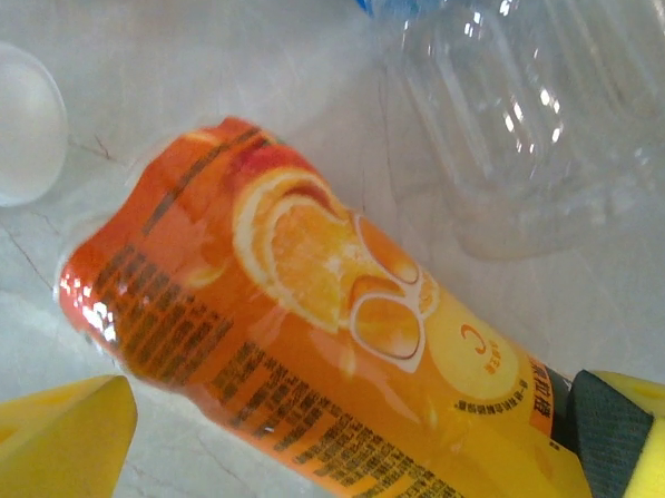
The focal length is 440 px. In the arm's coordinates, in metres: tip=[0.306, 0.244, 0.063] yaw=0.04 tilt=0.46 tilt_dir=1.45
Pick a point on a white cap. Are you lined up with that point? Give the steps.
White cap: at (22, 120)
Going straight down, the gripper lands at: (351, 397)
Offset right in the image ~ -0.083 m
Offset up in the image ~ 0.065 m
Image right, in the arm's axes = (cos(yaw), sin(yaw)) = (cos(0.04), sin(0.04)) = (0.999, 0.040)
Image up, in the arm's axes = (-sin(yaw), cos(yaw)) = (-0.040, 0.999)
Move = offset right * image right + offset up * image up = -0.083 * (0.999, 0.040) + 0.065 * (-0.040, 0.999) = (-0.086, 0.062) m
New position = tip + move = (0.306, 0.244) + (-0.086, 0.062) = (0.220, 0.306) m
Length of the move = sqrt((-0.086)**2 + 0.062**2) = 0.106 m
Lined up (within 0.02 m)? 0.106 >= 0.02, so no
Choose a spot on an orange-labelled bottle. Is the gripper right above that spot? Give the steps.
Orange-labelled bottle: at (316, 331)
Going straight down, the gripper lands at: (351, 397)
Offset right in the image ~ -0.007 m
Offset up in the image ~ 0.018 m
Image right, in the arm's axes = (cos(yaw), sin(yaw)) = (cos(0.04), sin(0.04)) = (0.999, 0.040)
Image up, in the arm's axes = (-sin(yaw), cos(yaw)) = (-0.040, 0.999)
Move = offset right * image right + offset up * image up = -0.007 * (0.999, 0.040) + 0.018 * (-0.040, 0.999) = (-0.008, 0.018) m
New position = tip + move = (0.306, 0.244) + (-0.008, 0.018) = (0.298, 0.262) m
Length of the move = sqrt((-0.008)**2 + 0.018**2) = 0.01970 m
Lined up (within 0.02 m)? 0.01970 < 0.02, so yes
